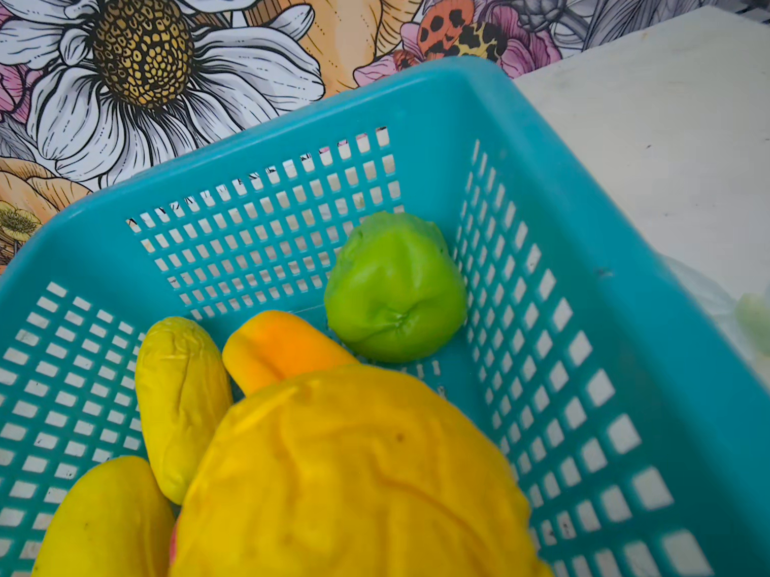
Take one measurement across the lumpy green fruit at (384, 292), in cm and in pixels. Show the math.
True span ≈ 6.4 cm
Endpoints: (328, 320), (452, 260)
Span in the image = √((452 − 328)² + (320 − 260)²) = 138 px
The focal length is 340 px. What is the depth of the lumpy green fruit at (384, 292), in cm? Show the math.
Distance from the camera = focal length × true span / span in the image = 340 × 6.4 / 138 = 15.8 cm
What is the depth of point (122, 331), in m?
0.219
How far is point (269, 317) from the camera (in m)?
0.188
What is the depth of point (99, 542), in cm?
13.3
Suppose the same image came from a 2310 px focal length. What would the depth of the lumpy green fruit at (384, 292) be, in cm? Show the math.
Distance from the camera = focal length × true span / span in the image = 2310 × 6.4 / 138 = 107.1 cm
